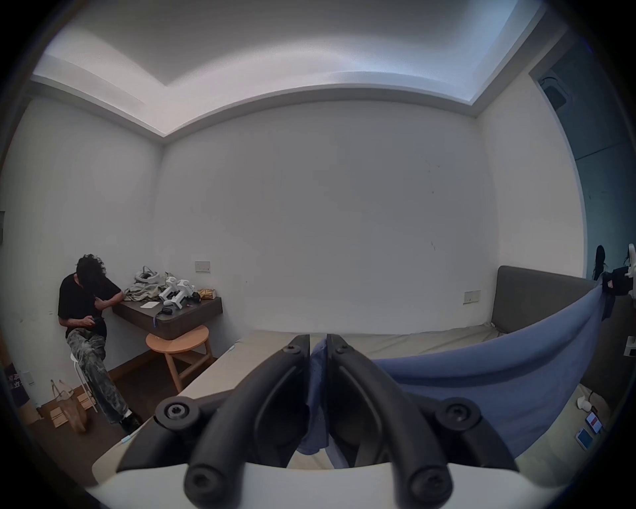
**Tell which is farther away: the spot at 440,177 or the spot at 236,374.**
The spot at 440,177.

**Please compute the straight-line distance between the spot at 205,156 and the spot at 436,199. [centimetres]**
Approximately 199.7 cm.

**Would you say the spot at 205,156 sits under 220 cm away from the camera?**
Yes.

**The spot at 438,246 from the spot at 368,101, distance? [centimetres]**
Approximately 127.9 cm.

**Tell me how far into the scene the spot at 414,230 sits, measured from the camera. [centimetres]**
Approximately 118.5 cm.

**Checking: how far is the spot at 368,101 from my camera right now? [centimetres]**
Approximately 117.8 cm.

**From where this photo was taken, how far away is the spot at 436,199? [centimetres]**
Approximately 114.8 cm.

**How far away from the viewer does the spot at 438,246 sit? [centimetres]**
Approximately 116.4 cm.

